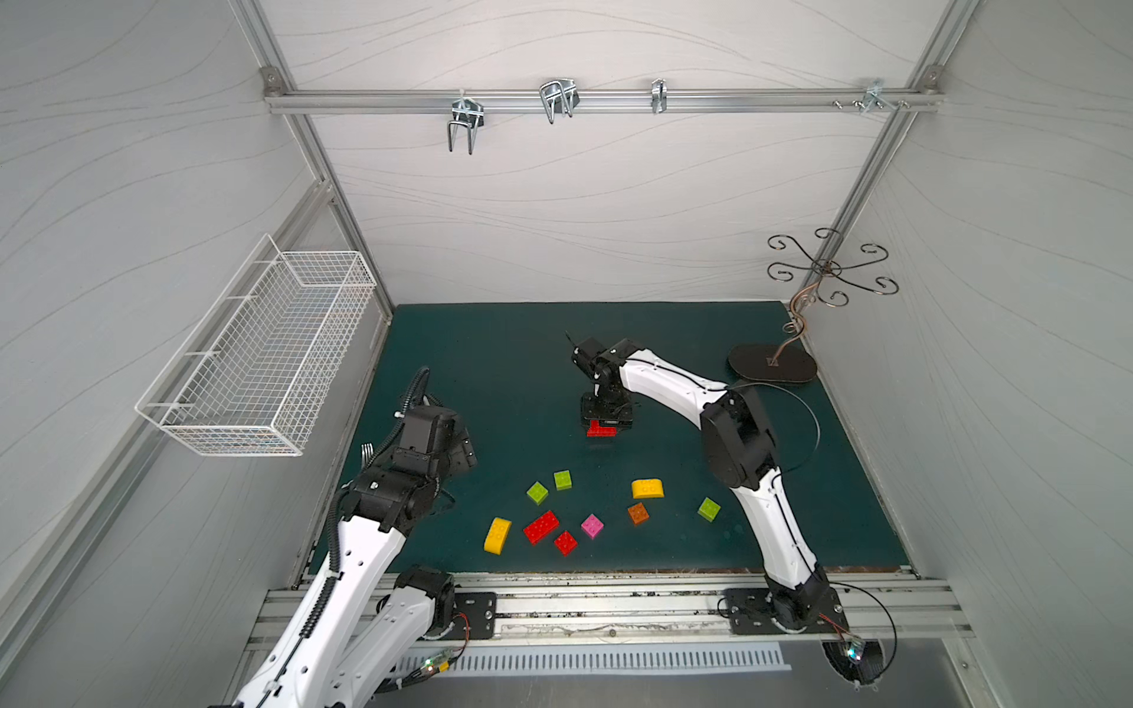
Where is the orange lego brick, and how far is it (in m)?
(638, 513), 0.853 m
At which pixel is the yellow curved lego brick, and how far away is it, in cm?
(641, 488), 88.7 cm
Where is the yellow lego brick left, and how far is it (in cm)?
(500, 528), 83.2 cm
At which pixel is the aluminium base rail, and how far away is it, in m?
(616, 609), 0.763 m
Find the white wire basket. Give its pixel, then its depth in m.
(256, 370), 0.699 m
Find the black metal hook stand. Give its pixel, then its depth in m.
(757, 361), 1.100 m
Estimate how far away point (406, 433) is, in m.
0.56
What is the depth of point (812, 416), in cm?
55.4
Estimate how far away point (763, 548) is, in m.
0.66
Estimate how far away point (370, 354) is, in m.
1.19
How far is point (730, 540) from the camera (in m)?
0.84
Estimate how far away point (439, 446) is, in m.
0.58
